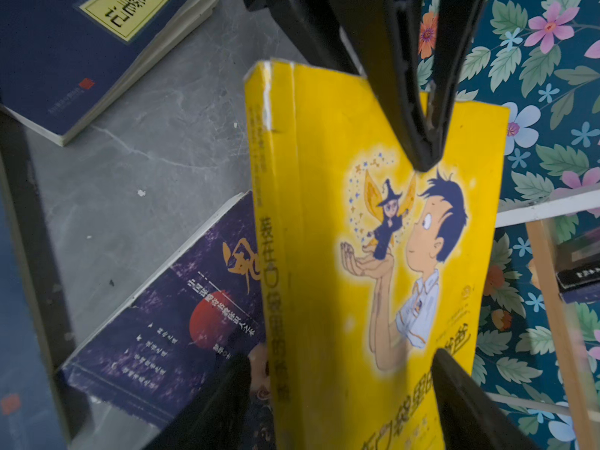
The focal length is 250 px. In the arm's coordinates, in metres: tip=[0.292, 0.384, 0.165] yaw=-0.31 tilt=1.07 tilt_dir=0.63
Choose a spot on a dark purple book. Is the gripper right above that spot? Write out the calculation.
Dark purple book: at (190, 319)
Going straight down, the gripper lands at: (335, 361)
Offset right in the picture ≈ -0.006 m
Offset up in the picture ≈ 0.010 m
Picture right, in the arm's axes = (cos(yaw), sin(yaw)) = (cos(-0.31), sin(-0.31)) = (0.952, -0.305)
Picture up, in the arm's axes = (-sin(yaw), cos(yaw)) = (0.305, 0.952)
Move = offset right × picture right + offset up × picture up = -0.006 × (0.952, -0.305) + 0.010 × (0.305, 0.952) = (-0.003, 0.011) m
Goal = tip + move = (0.292, 0.384) + (-0.003, 0.011) = (0.289, 0.395) m
Distance to move = √((-0.003)² + 0.011²) = 0.011 m
Lined up (within 0.02 m)? 0.011 < 0.02, so yes
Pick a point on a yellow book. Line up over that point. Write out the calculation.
Yellow book: at (375, 235)
Going straight down, the gripper lands at: (335, 361)
Offset right in the picture ≈ 0.004 m
Offset up in the picture ≈ 0.042 m
Picture right, in the arm's axes = (cos(yaw), sin(yaw)) = (cos(-0.31), sin(-0.31)) = (0.952, -0.305)
Picture up, in the arm's axes = (-sin(yaw), cos(yaw)) = (0.305, 0.952)
Move = offset right × picture right + offset up × picture up = 0.004 × (0.952, -0.305) + 0.042 × (0.305, 0.952) = (0.017, 0.039) m
Goal = tip + move = (0.292, 0.384) + (0.017, 0.039) = (0.309, 0.423) m
Distance to move = √(0.017² + 0.039²) = 0.043 m
Lined up already (within 0.02 m)? 0.043 ≥ 0.02, so no
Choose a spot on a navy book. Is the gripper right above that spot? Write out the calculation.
Navy book: at (53, 57)
Going straight down, the gripper lands at: (335, 361)
Offset right in the picture ≈ -0.107 m
Offset up in the picture ≈ 0.155 m
Picture right, in the arm's axes = (cos(yaw), sin(yaw)) = (cos(-0.31), sin(-0.31)) = (0.952, -0.305)
Picture up, in the arm's axes = (-sin(yaw), cos(yaw)) = (0.305, 0.952)
Move = offset right × picture right + offset up × picture up = -0.107 × (0.952, -0.305) + 0.155 × (0.305, 0.952) = (-0.055, 0.180) m
Goal = tip + move = (0.292, 0.384) + (-0.055, 0.180) = (0.237, 0.564) m
Distance to move = √((-0.055)² + 0.180²) = 0.188 m
Lined up (within 0.02 m)? 0.188 ≥ 0.02, so no
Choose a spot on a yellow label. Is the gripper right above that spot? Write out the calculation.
Yellow label: at (123, 16)
Going straight down, the gripper lands at: (335, 361)
Offset right in the picture ≈ -0.084 m
Offset up in the picture ≈ 0.203 m
Picture right, in the arm's axes = (cos(yaw), sin(yaw)) = (cos(-0.31), sin(-0.31)) = (0.952, -0.305)
Picture up, in the arm's axes = (-sin(yaw), cos(yaw)) = (0.305, 0.952)
Move = offset right × picture right + offset up × picture up = -0.084 × (0.952, -0.305) + 0.203 × (0.305, 0.952) = (-0.018, 0.219) m
Goal = tip + move = (0.292, 0.384) + (-0.018, 0.219) = (0.274, 0.603) m
Distance to move = √((-0.018)² + 0.219²) = 0.220 m
Lined up (within 0.02 m)? 0.220 ≥ 0.02, so no
